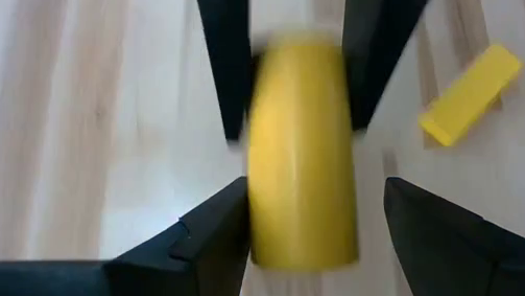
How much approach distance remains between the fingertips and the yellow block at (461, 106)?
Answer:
Close to 0.110 m.
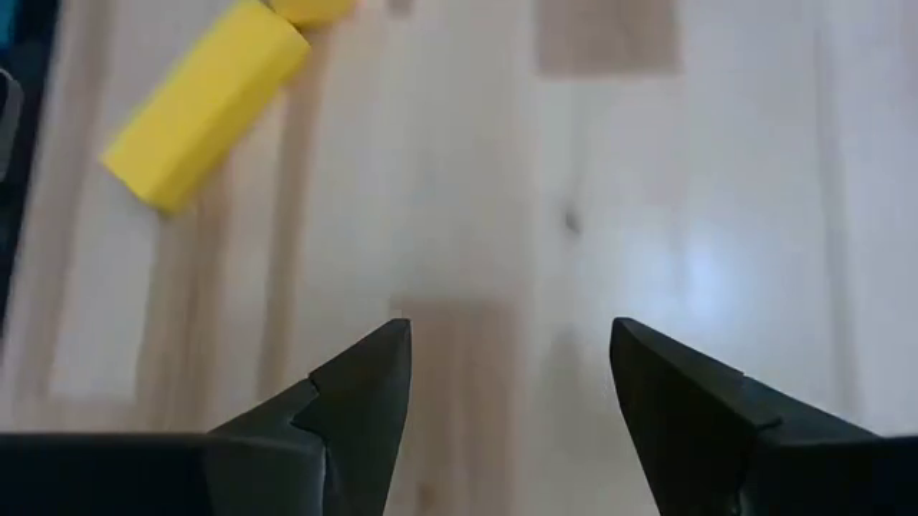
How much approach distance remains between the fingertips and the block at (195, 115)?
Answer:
Close to 0.061 m.
